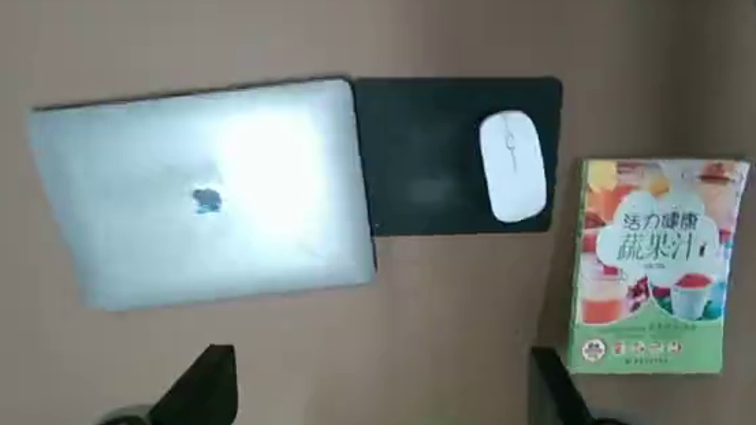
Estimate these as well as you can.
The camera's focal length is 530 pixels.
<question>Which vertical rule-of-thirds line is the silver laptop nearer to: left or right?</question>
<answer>left</answer>
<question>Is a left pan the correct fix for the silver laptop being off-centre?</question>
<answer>yes</answer>
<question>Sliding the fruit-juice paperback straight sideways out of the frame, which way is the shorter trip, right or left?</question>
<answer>right</answer>
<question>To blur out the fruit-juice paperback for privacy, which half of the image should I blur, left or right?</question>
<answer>right</answer>
